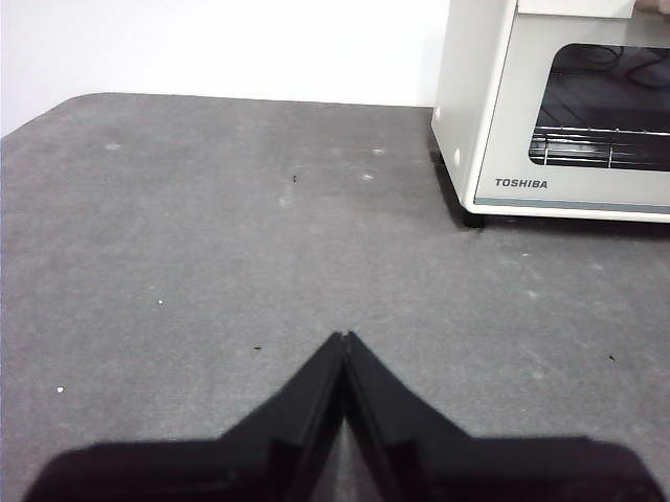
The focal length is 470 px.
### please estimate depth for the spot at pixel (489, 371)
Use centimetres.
27.9 cm.

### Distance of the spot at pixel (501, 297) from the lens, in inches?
13.3 in.

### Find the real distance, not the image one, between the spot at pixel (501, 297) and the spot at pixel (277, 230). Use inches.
7.3 in.

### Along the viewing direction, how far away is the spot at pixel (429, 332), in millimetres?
304 mm.

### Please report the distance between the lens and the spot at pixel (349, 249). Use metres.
0.380 m.

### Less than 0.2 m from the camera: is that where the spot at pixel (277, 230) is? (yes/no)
No.

